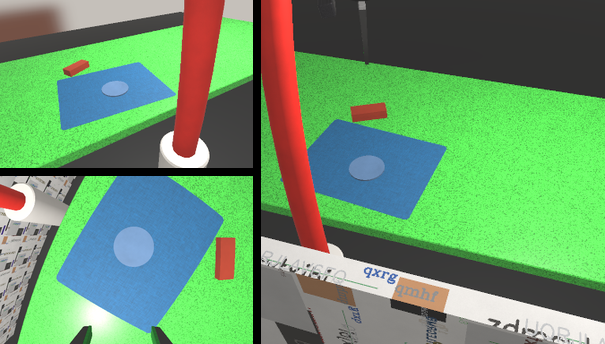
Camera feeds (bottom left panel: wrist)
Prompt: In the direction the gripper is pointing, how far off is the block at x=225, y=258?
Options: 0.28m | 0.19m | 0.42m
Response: 0.28m

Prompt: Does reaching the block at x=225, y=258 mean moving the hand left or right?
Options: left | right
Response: right

